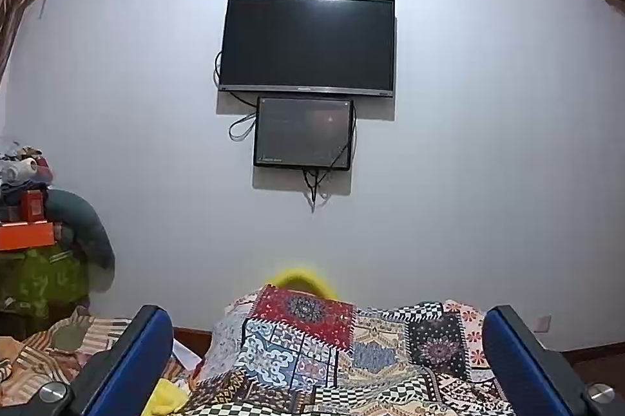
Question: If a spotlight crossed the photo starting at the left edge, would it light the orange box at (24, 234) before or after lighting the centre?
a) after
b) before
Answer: b

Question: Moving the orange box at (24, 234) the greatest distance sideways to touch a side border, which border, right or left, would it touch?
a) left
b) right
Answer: b

